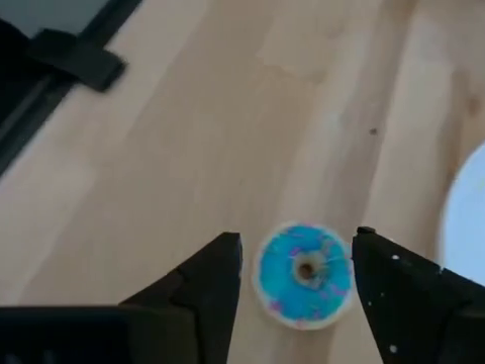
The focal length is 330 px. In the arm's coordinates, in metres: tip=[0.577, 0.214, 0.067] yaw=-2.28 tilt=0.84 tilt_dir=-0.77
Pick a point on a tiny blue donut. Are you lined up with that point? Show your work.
Tiny blue donut: pixel (302, 281)
Where the gripper would land if lowered vertically: (284, 264)
Gap right in the picture ≈ 0.007 m
Gap up in the picture ≈ -0.007 m
Picture right, in the arm's axes = (cos(yaw), sin(yaw)) = (cos(-2.28), sin(-2.28)) = (-0.651, -0.759)
Picture up, in the arm's axes = (-sin(yaw), cos(yaw)) = (0.759, -0.651)
Move = gap right * picture right + gap up * picture up = 0.007 * (-0.651, -0.759) + (-0.007) * (0.759, -0.651) = (-0.010, -0.001) m
Target = tip + move = (0.577, 0.214) + (-0.010, -0.001) = (0.567, 0.213) m
Length of the move = sqrt((-0.010)^2 + (-0.001)^2) = 0.010 m
Lined up (within 0.02 m)? 0.010 < 0.02, so yes
